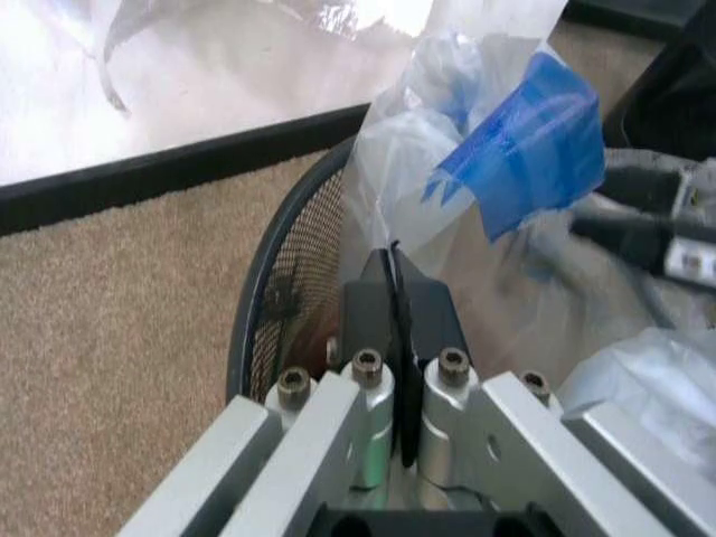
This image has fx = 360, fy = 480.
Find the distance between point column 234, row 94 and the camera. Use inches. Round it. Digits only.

16

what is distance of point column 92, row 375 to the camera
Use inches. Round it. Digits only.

14

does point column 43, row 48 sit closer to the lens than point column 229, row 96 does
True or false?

True.

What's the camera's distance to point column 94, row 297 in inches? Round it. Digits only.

15

